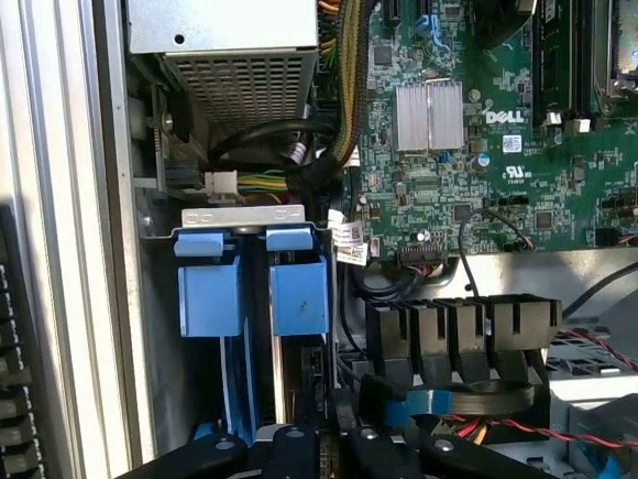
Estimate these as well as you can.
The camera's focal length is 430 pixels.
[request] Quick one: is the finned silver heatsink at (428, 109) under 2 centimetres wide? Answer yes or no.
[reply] no
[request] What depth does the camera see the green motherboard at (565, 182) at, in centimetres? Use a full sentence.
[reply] In camera coordinates, the green motherboard at (565, 182) has a depth of 29.9 centimetres.
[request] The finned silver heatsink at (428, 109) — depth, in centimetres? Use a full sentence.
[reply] In camera coordinates, the finned silver heatsink at (428, 109) has a depth of 28.3 centimetres.
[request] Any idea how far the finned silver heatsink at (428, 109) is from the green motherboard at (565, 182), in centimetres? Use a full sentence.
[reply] Between the finned silver heatsink at (428, 109) and the green motherboard at (565, 182), the distance is 11.2 centimetres.
